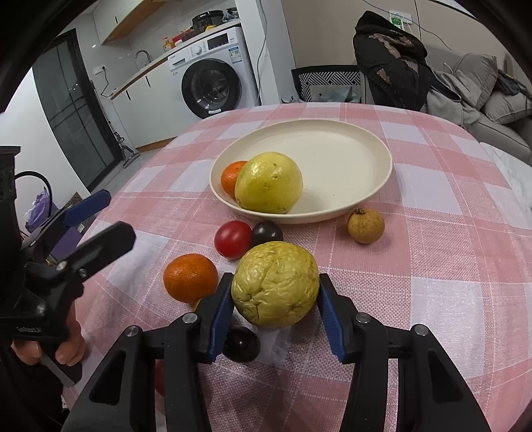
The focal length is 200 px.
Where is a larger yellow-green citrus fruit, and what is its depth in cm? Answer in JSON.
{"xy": [276, 281], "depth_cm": 9.1}
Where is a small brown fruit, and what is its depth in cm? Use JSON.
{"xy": [366, 222], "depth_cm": 13.3}
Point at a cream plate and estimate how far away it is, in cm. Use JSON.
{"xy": [344, 164], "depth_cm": 21.3}
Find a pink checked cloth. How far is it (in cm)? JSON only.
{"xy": [449, 264], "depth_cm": 11.7}
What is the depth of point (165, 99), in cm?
131.0
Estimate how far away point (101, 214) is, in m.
0.287
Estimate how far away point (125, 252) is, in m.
0.094
